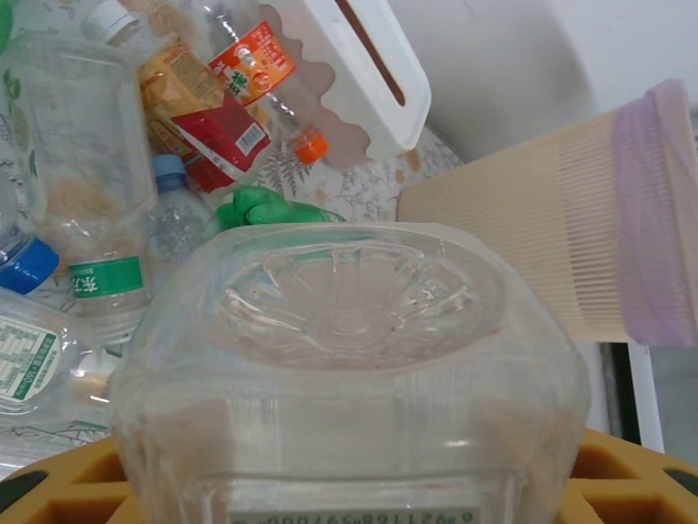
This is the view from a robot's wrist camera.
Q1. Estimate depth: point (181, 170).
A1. Roughly 28.4 cm.

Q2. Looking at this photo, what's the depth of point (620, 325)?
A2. Roughly 39.3 cm.

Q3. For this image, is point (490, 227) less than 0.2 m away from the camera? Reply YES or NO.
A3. NO.

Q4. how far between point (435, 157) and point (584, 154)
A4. Roughly 27.9 cm.

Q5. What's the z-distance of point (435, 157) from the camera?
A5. Roughly 66.5 cm.

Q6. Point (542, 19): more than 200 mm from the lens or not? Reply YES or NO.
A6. YES.

